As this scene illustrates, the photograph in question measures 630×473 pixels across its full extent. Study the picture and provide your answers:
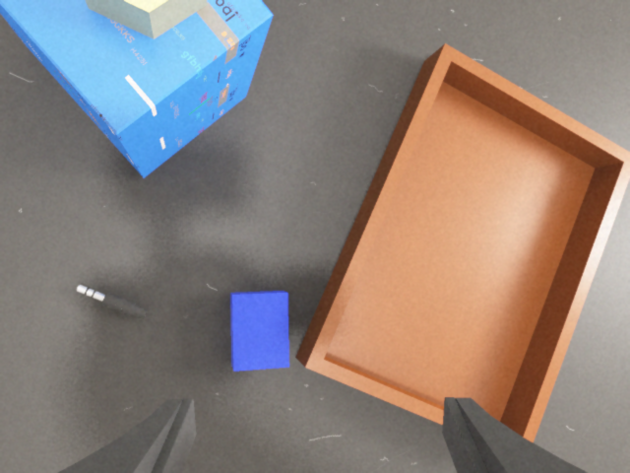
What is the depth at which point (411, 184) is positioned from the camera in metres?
0.299

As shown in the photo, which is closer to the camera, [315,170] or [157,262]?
[157,262]

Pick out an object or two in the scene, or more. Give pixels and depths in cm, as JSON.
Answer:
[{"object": "box", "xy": [146, 70], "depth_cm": 17.4}, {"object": "block", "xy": [259, 330], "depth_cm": 26.4}, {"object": "tray", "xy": [470, 250], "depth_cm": 30.6}]

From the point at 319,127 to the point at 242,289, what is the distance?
0.325ft

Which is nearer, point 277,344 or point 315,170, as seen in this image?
point 277,344

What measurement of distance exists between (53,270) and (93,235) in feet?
0.083

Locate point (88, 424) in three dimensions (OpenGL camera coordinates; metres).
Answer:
(-0.113, -0.093, -0.258)

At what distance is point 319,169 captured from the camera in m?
0.290

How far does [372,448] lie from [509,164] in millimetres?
185

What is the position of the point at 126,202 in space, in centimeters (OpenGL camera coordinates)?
(-9.7, 1.7, -26.6)

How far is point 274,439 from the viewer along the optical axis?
27.9cm

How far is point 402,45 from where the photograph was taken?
0.304m

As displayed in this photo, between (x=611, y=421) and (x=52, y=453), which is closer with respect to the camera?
(x=52, y=453)

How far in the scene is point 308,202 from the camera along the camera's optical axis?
288mm

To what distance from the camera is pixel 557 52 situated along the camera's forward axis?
0.328 m

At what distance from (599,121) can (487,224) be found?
0.351ft

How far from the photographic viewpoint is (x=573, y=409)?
0.322 m

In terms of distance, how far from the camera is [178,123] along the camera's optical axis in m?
0.221
